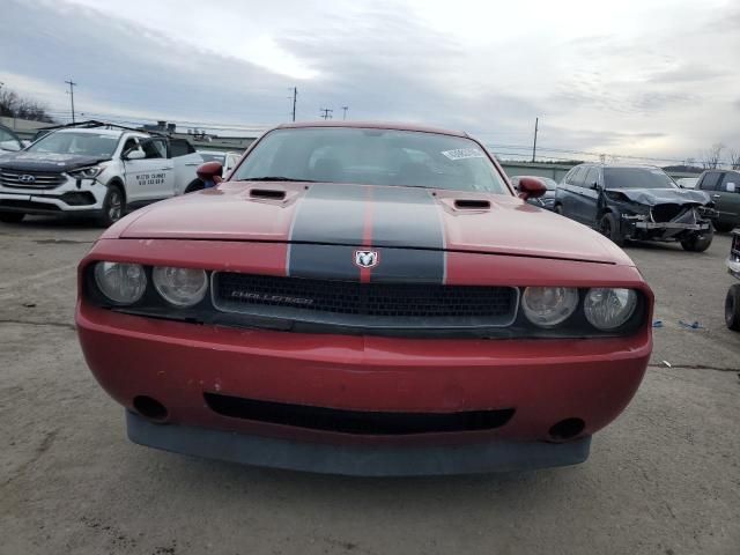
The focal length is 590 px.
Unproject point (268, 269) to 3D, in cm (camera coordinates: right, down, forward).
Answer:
(-30, -2, 175)

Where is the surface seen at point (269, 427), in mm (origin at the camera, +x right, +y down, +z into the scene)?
(-314, 470, 1854)

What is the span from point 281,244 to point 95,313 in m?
0.67

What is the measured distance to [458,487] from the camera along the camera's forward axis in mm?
2264

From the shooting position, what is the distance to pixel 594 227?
1159 cm

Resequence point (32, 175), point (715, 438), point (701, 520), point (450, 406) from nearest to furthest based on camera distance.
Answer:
point (450, 406) < point (701, 520) < point (715, 438) < point (32, 175)

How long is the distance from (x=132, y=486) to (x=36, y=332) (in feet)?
7.27

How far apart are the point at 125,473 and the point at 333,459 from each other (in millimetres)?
935

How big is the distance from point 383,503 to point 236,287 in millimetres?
955

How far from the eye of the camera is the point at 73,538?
6.15ft

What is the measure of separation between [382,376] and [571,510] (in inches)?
41.0

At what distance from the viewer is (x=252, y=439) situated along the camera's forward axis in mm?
1913

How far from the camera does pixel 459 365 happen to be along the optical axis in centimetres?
171

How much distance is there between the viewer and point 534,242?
6.49 feet

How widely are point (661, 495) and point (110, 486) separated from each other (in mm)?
2107

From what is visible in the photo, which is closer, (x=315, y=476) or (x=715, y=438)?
(x=315, y=476)

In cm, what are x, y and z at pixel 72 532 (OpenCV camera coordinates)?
(-96, 82, 190)

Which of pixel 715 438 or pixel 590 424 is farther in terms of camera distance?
pixel 715 438

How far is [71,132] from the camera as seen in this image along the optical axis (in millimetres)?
10078

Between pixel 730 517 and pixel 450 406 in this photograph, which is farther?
pixel 730 517

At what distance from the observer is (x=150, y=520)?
6.48 feet

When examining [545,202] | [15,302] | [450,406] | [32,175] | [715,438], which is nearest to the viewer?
[450,406]

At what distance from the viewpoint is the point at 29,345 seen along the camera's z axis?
12.0 feet
